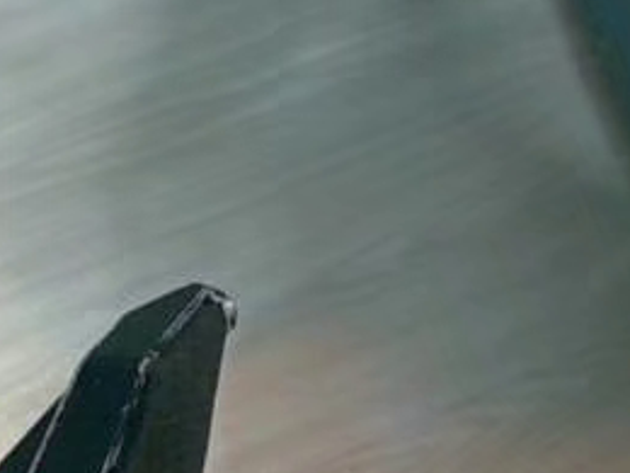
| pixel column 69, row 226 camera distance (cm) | 66.7 |
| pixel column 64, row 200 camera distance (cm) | 67.1 |
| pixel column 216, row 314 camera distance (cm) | 10.9 |
